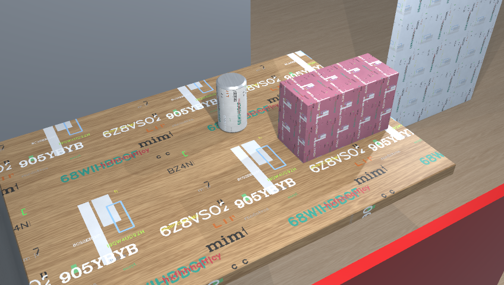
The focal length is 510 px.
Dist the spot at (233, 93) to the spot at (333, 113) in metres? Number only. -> 0.214
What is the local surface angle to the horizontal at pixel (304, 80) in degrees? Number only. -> 0
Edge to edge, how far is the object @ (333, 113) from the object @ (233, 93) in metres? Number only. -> 0.079
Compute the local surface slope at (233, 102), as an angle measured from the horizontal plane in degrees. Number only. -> 90
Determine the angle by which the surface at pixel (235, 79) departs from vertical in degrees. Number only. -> 90
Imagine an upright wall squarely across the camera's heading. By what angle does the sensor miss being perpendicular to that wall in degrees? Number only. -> 51
